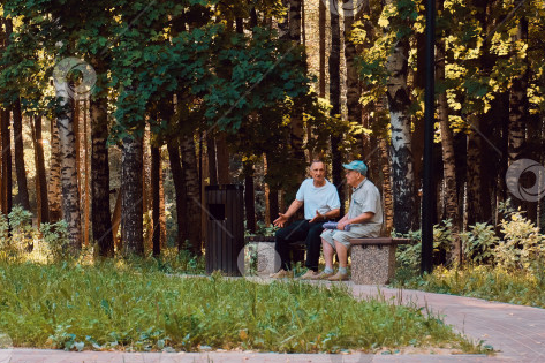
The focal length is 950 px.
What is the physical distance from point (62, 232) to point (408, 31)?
8344 mm

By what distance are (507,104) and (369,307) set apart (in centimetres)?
1849

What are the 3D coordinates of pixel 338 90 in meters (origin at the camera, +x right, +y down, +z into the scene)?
(1.84, -2.55, 26.69)

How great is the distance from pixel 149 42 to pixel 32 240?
5.98 m

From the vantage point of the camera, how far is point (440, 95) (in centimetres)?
2219

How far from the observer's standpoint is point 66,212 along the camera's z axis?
71.8ft

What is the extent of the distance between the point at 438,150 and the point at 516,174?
18.4 feet

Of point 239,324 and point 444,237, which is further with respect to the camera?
point 444,237

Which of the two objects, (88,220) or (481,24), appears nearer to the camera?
(481,24)

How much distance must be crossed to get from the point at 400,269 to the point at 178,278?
392 centimetres

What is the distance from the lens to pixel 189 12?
64.2 ft

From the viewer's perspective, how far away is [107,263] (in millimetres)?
16272

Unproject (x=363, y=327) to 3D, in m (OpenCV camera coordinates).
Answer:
(0.75, 1.21, 7.87)

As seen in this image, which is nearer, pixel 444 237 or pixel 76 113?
pixel 444 237

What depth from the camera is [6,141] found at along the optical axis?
35.3 metres

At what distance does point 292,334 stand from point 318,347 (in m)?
0.36

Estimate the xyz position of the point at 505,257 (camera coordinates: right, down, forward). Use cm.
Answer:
(349, 114, 1413)

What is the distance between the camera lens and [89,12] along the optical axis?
729 inches

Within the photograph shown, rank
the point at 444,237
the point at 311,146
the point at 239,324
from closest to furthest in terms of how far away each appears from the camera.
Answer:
the point at 239,324 < the point at 444,237 < the point at 311,146

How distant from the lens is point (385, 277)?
13.3 metres

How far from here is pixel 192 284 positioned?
1143 cm

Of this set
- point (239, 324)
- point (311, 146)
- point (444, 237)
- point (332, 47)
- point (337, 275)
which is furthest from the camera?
point (332, 47)

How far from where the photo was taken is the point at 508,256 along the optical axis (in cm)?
1407
